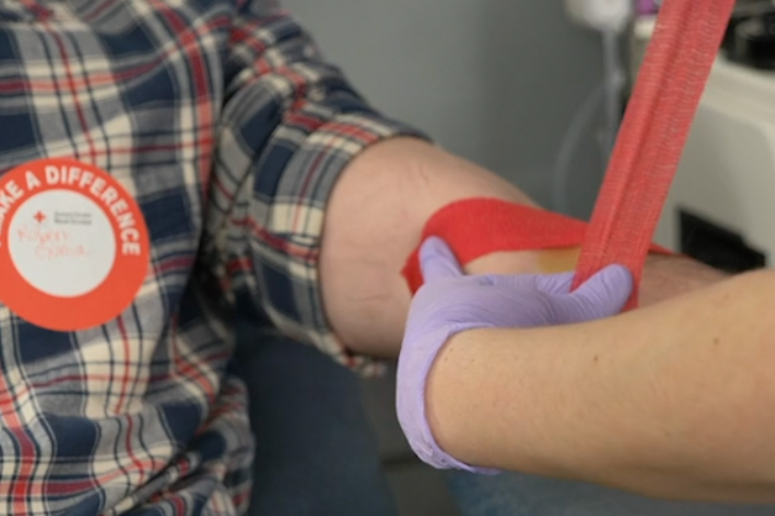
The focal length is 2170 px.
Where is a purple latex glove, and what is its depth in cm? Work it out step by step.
Position in the image: (483, 309)
Opposite edges: (396, 378), (616, 264)
Apparent size = √((616 − 396)² + (378 − 264)²) = 248 px
Real size ≈ 11.4 cm
Distance from the camera = focal length × real size ÷ apparent size = 2170 × 11.4 ÷ 248 = 99.8 cm
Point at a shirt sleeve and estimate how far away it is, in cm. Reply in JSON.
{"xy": [279, 168], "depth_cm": 135.5}
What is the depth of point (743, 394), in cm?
83.3
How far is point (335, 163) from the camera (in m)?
1.34
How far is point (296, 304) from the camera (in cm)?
135.5
